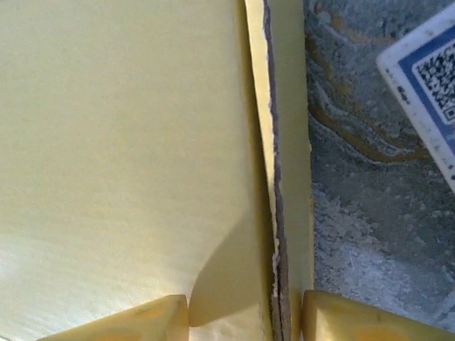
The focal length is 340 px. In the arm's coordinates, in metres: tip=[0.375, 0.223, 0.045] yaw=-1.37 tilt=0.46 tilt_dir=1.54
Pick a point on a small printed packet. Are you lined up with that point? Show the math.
Small printed packet: pixel (453, 72)
Where the gripper would land: (246, 308)
Error right in the image ≈ 0.041 m
Error up in the image ≈ 0.061 m
Image right, in the arm's axes = (cos(yaw), sin(yaw)) = (cos(-1.37), sin(-1.37)) = (0.199, -0.980)
Image up, in the arm's axes = (-sin(yaw), cos(yaw)) = (0.980, 0.199)
Move = error right · image right + error up · image up = 0.041 · (0.199, -0.980) + 0.061 · (0.980, 0.199) = (0.068, -0.028) m
New position = tip + move = (0.375, 0.223) + (0.068, -0.028) = (0.443, 0.195) m
Length of the move = √(0.068² + (-0.028)²) = 0.074 m
Lined up (within 0.02 m)? 0.074 ≥ 0.02, so no
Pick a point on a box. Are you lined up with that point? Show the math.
Box: pixel (125, 179)
Where the gripper would land: (246, 308)
Error right in the image ≈ -0.041 m
Error up in the image ≈ 0.031 m
Image right, in the arm's axes = (cos(yaw), sin(yaw)) = (cos(-1.37), sin(-1.37)) = (0.199, -0.980)
Image up, in the arm's axes = (-sin(yaw), cos(yaw)) = (0.980, 0.199)
Move = error right · image right + error up · image up = -0.041 · (0.199, -0.980) + 0.031 · (0.980, 0.199) = (0.022, 0.046) m
New position = tip + move = (0.375, 0.223) + (0.022, 0.046) = (0.397, 0.269) m
Length of the move = √(0.022² + 0.046²) = 0.051 m
Lined up (within 0.02 m)? 0.051 ≥ 0.02, so no
